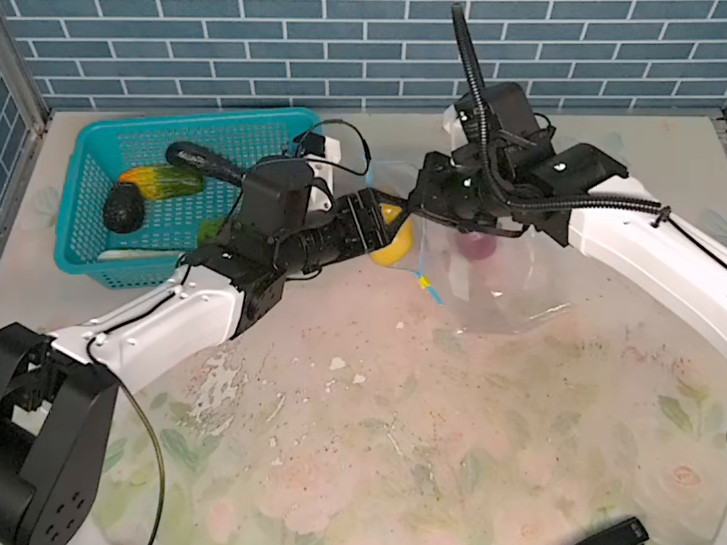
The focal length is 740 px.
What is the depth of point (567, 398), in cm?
92.6
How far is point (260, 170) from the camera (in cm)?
69.9
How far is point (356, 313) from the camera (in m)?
0.993
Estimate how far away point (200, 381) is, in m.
0.933
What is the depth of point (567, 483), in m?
0.860
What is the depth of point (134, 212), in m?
1.050
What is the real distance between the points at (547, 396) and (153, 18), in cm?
78.0
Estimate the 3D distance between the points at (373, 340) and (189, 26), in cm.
55.1
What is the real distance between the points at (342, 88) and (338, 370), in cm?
48.7
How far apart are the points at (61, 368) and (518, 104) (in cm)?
43.3
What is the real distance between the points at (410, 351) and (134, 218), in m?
0.432
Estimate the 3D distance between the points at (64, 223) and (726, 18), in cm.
101.1
